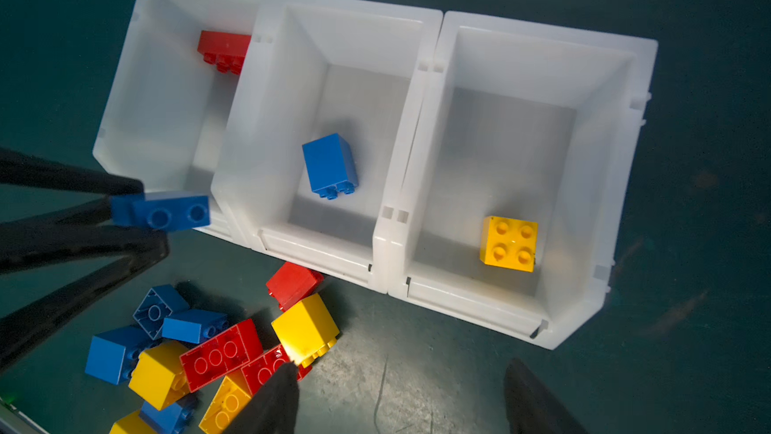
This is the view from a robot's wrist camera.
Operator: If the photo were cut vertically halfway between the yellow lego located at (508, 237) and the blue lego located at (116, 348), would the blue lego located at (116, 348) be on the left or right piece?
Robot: left
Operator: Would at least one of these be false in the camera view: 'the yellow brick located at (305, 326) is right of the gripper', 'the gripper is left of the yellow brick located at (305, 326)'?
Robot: yes
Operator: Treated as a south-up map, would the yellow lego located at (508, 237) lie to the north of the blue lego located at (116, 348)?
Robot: no
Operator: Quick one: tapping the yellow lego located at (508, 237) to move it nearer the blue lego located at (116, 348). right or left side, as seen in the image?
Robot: right
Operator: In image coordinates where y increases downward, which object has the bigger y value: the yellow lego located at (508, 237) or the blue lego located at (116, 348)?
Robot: the blue lego
